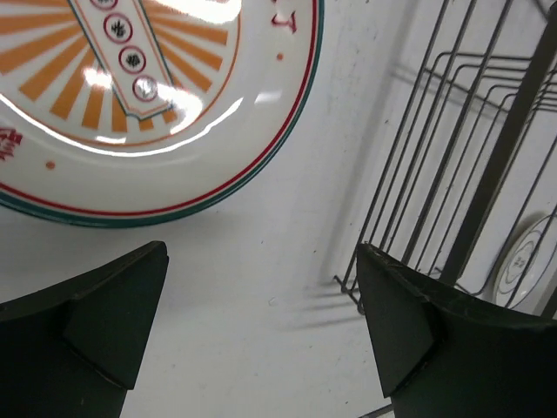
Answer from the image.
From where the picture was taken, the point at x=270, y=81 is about 20 cm away.
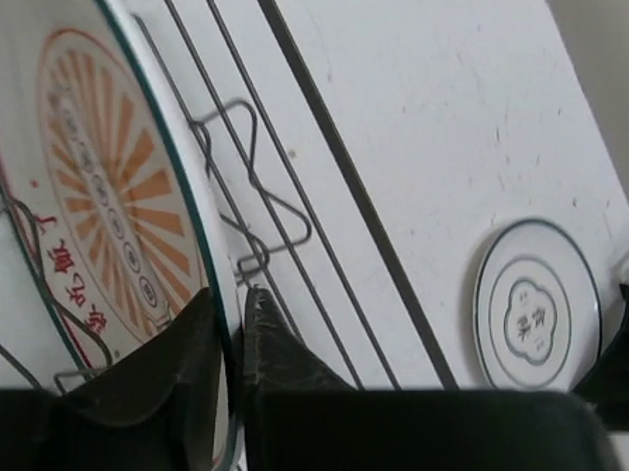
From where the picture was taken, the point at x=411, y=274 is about 44 cm away.
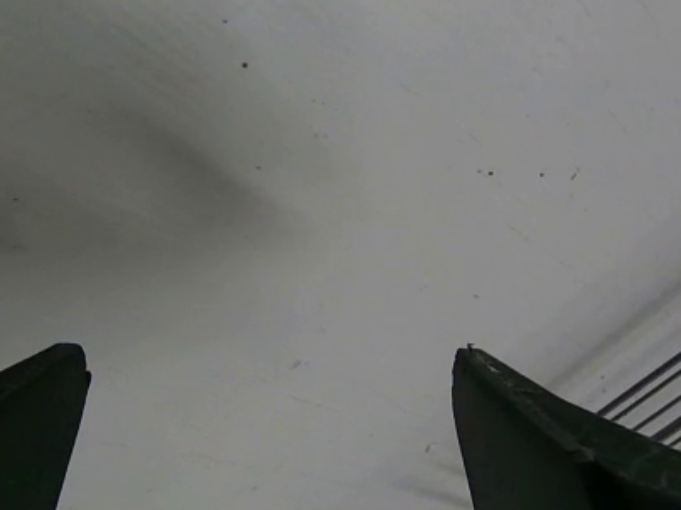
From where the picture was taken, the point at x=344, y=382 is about 26 cm away.
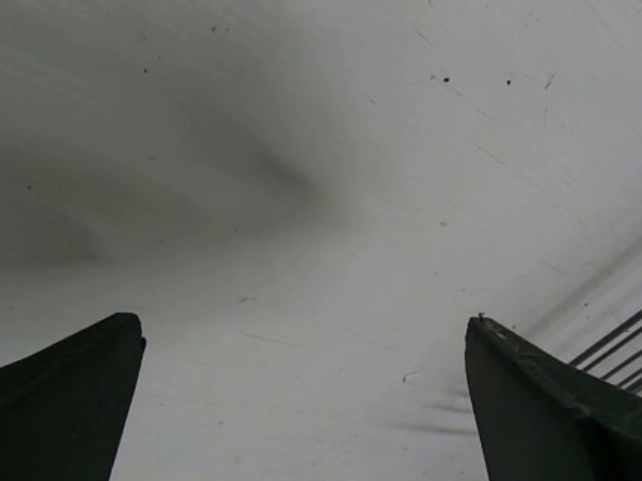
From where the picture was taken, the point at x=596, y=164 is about 21 cm away.
